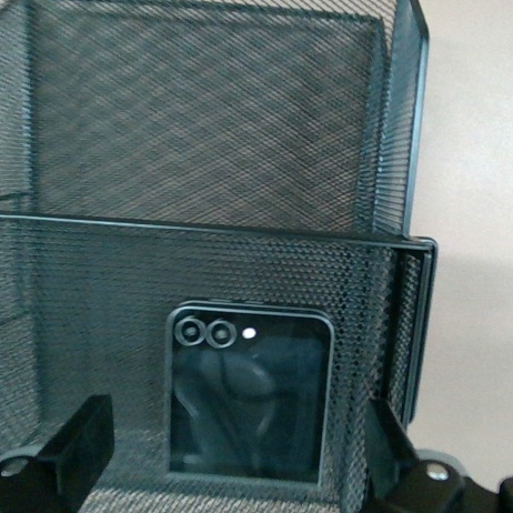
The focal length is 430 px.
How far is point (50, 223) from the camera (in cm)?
17.4
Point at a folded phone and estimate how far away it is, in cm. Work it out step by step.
Location: (249, 394)
Edges: (170, 386), (324, 400)
Size in pixels = √((324 - 170)² + (400 - 386)²) = 155 px
Physical size ≈ 6.8 cm
Distance from the camera = focal length × physical size / size in pixels = 430 × 6.8 / 155 = 18.9 cm
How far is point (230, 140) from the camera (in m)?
0.31
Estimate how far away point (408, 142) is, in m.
0.19
